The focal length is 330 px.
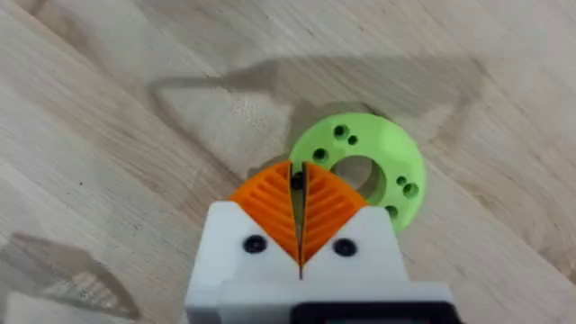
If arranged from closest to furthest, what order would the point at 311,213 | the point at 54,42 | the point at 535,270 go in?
the point at 311,213
the point at 54,42
the point at 535,270

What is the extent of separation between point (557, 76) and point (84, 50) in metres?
0.308

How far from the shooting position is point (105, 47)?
8.27 inches

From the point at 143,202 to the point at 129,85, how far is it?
0.260ft

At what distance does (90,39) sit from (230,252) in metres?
0.172

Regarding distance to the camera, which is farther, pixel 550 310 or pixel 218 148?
pixel 550 310

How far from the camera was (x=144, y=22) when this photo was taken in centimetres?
20.8

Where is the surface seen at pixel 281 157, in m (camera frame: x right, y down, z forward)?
(-0.007, 0.000, 0.224)

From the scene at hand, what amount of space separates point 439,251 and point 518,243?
0.057 meters

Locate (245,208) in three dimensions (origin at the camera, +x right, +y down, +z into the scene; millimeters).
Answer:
(-23, 25, 163)

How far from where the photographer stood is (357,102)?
218 millimetres

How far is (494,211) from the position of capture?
23.2 centimetres

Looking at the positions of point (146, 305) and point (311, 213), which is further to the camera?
point (146, 305)

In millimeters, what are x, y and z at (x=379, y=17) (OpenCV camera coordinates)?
(56, -89, 209)

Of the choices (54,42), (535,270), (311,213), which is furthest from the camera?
(535,270)

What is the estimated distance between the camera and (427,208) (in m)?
0.231

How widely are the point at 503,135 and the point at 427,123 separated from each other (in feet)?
0.173

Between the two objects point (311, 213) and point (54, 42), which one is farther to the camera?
point (54, 42)

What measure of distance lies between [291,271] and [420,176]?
121 mm

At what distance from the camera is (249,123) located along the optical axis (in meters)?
0.219

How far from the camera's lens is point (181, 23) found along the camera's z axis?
20.8 cm

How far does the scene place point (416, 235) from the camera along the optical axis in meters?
0.234

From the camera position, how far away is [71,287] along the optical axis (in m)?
0.238
